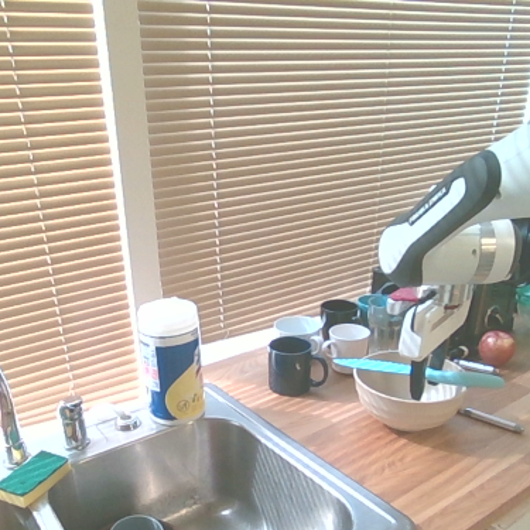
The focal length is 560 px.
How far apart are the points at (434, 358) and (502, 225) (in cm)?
30.0
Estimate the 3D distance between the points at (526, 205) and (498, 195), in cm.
2.8
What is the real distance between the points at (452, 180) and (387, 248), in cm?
14.4
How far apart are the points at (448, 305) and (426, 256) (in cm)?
19.3
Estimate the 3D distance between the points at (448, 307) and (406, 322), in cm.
8.3
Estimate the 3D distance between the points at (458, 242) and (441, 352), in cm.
28.6
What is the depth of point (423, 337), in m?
0.830
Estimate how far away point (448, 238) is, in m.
0.657
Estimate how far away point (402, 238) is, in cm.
72.1
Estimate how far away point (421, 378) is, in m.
0.900
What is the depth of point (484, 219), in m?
0.606
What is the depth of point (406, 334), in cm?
84.2
